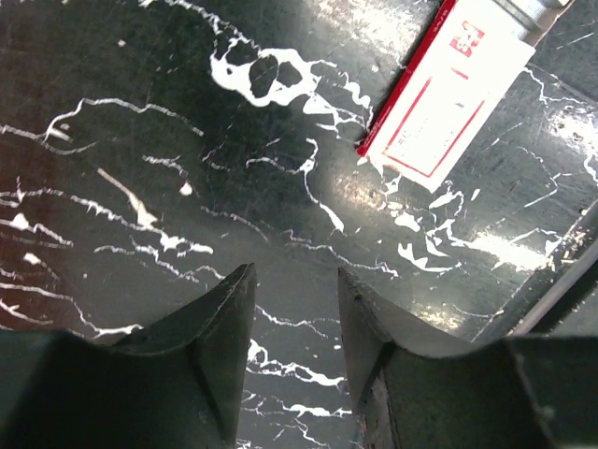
jaw tips to the red-and-white box near (x=474, y=50) forward along the tool axis	0.061m
the red-and-white box near (x=474, y=50) side relative to gripper (left/right)	right
